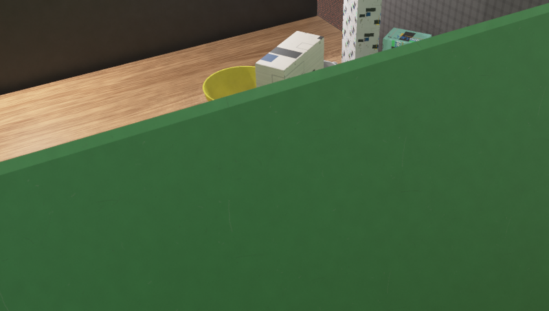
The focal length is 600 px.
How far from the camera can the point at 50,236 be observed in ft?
1.795

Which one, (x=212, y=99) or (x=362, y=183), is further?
(x=212, y=99)

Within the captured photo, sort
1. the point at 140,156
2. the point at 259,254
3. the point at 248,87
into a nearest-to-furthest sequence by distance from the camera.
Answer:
the point at 140,156 < the point at 259,254 < the point at 248,87

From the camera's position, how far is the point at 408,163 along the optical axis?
742mm

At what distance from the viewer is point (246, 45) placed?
5.473 feet

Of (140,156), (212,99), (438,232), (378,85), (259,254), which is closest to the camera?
(140,156)

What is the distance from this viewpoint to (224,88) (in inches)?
55.79

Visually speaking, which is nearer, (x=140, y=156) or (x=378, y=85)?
(x=140, y=156)

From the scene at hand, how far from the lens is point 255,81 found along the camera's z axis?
56.12 inches

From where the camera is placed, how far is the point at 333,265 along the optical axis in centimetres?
77.8

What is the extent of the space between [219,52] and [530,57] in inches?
40.09

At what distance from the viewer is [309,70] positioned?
3.751 feet

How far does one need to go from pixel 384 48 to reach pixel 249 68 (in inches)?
12.66

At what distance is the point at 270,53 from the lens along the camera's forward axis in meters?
1.105

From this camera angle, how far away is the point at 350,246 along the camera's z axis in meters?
0.774

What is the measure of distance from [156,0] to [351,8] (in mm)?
541

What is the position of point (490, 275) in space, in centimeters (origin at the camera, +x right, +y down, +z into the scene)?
(36.2, 20.1, 100.3)

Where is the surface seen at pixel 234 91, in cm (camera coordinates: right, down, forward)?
(-9.7, -15.4, 142.6)

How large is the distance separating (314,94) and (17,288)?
0.342m

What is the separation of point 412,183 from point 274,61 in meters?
0.414

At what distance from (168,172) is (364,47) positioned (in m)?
0.844

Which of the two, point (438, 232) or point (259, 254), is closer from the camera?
point (259, 254)

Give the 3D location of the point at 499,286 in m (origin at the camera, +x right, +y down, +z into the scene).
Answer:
(0.392, 0.227, 1.041)
